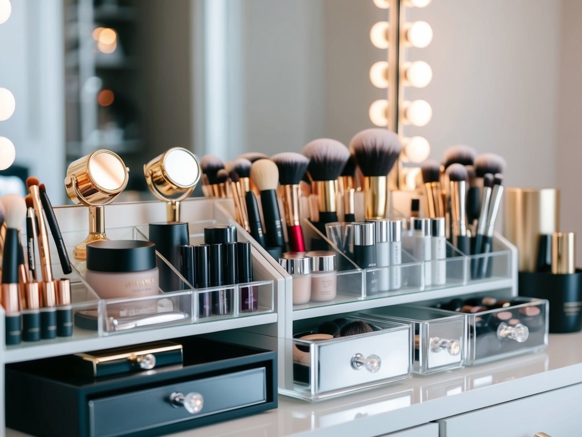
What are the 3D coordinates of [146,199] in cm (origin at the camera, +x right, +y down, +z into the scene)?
(-20, -3, 101)

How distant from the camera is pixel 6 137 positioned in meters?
0.89

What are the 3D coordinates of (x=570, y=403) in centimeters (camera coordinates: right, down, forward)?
(37, 24, 98)

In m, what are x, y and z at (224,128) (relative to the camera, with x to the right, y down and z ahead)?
(-0.10, -0.13, 1.09)

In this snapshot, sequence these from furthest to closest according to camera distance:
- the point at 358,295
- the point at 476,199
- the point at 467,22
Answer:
the point at 467,22 → the point at 476,199 → the point at 358,295

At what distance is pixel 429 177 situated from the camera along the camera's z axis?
1175 mm

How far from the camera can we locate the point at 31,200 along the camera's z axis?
0.80 metres

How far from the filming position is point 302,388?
0.83 meters

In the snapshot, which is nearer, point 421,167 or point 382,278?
point 382,278

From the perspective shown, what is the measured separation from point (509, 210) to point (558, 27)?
51cm

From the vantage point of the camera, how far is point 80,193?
2.83ft

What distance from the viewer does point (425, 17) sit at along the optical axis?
1.34 meters

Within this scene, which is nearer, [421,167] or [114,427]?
[114,427]

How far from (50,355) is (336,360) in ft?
1.00

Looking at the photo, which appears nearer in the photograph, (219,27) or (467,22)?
(219,27)

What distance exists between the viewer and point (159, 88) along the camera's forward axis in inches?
40.6

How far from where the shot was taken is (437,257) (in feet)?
3.58

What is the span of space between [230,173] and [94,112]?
0.64 feet

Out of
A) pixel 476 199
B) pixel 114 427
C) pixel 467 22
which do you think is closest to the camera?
pixel 114 427

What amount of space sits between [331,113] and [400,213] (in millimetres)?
202

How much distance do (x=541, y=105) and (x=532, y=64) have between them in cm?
9

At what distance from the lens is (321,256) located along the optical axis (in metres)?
0.93

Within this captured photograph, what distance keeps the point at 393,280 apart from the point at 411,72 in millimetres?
462
